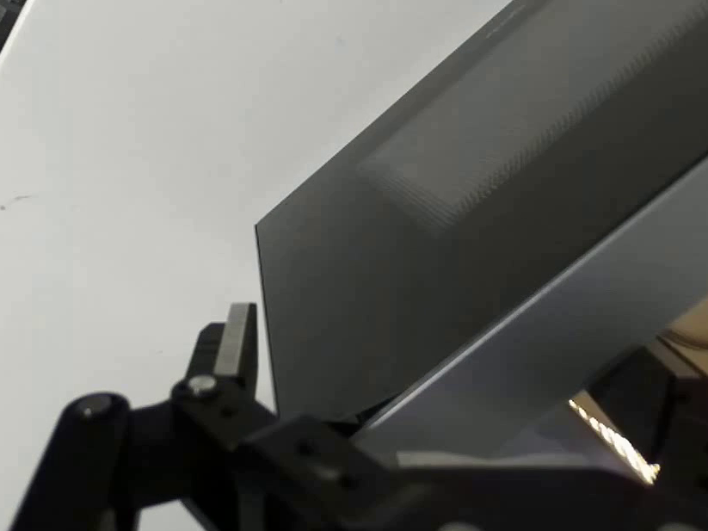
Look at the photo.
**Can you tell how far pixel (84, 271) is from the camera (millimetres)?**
357 mm

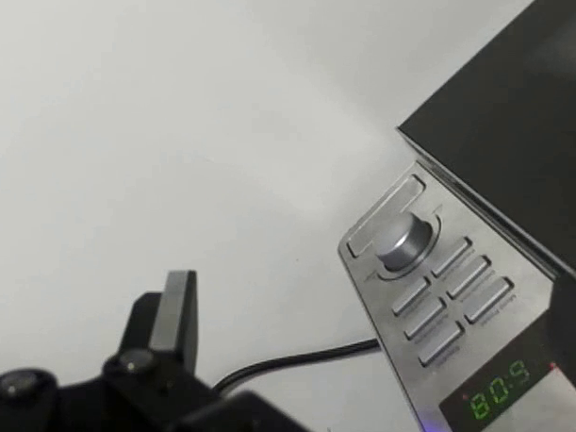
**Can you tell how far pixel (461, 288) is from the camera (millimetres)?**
294 mm

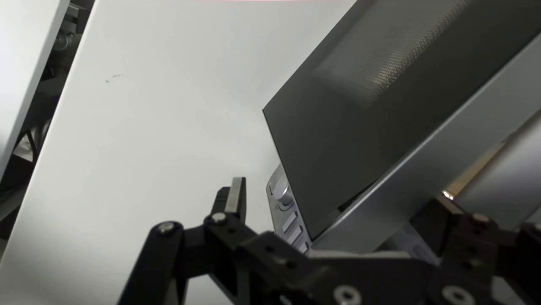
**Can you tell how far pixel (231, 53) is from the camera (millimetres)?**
336 mm

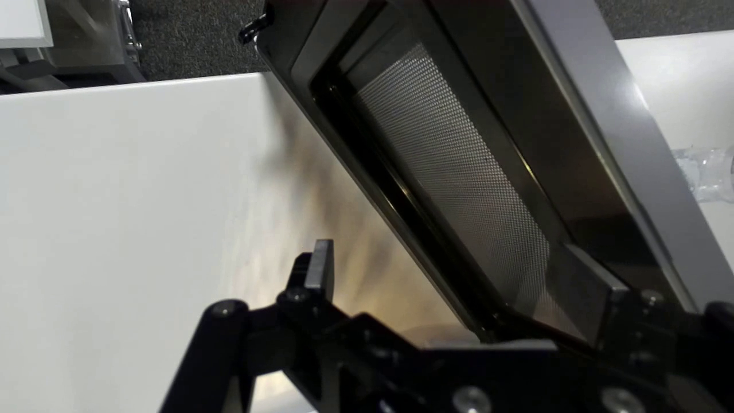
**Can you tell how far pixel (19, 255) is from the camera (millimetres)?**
286 mm

